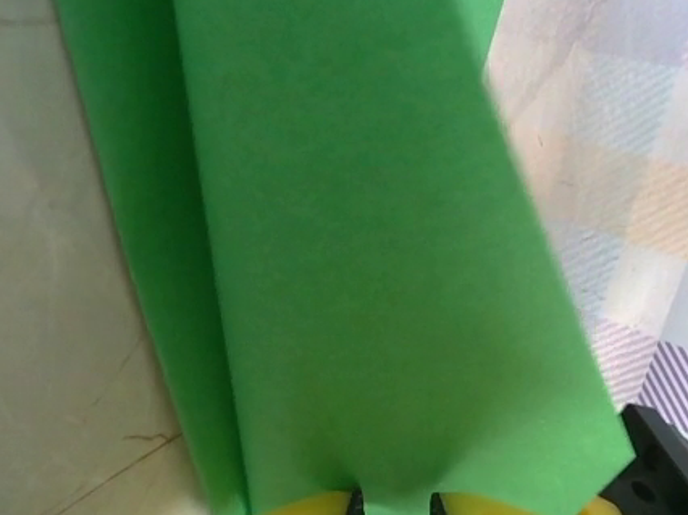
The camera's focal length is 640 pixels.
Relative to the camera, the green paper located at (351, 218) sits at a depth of 75 mm.
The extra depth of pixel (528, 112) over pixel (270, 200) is 75 mm.
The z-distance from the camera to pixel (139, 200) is 70 mm.
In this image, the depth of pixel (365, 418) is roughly 90 mm.
